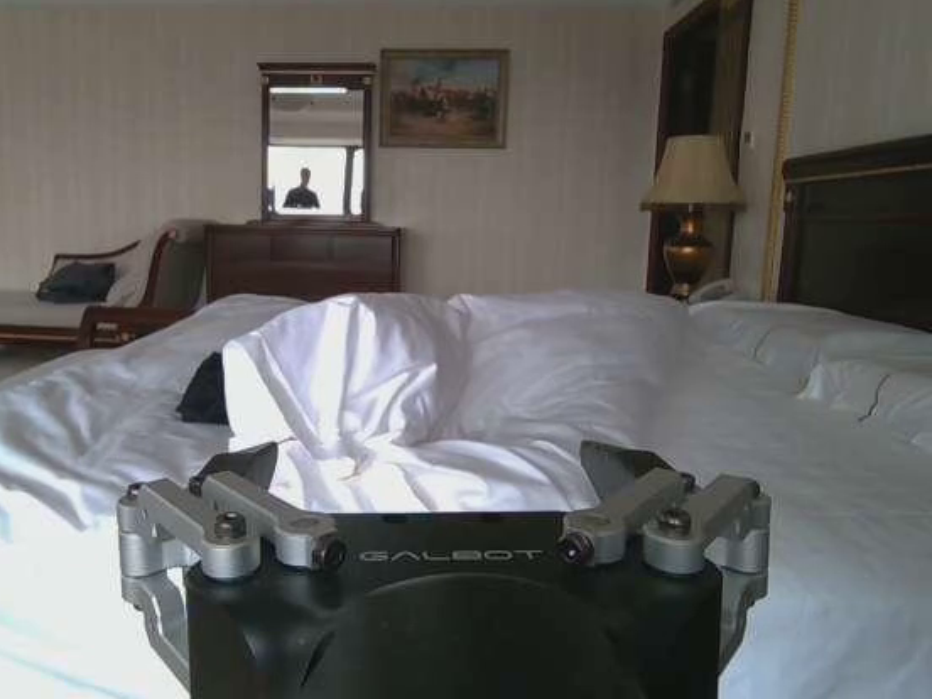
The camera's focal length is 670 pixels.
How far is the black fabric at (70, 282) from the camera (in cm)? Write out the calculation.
Physical size ≈ 42.6 cm
Edges: (41, 282), (112, 282)
Size in pixels = 112 - 41 = 71 px
Depth = focal length × physical size / size in pixels = 670 × 42.6 / 71 = 402.0 cm
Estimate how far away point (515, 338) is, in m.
1.14
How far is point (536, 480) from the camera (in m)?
0.73
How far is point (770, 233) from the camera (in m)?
2.67
